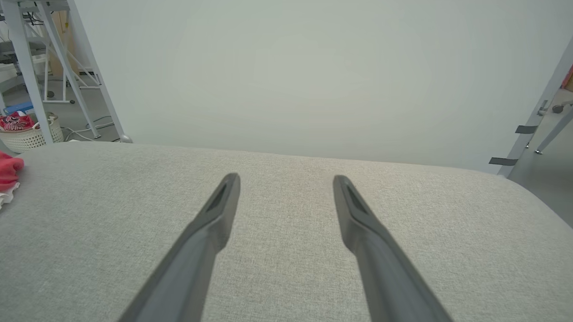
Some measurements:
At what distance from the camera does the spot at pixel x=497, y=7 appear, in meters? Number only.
0.461
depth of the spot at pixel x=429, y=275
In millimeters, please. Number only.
255
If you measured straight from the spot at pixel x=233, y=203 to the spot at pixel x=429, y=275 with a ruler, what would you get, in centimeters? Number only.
26.0
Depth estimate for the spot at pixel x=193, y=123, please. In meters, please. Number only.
0.737
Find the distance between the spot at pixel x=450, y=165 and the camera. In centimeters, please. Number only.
65.8
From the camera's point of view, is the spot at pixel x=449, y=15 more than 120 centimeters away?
No.
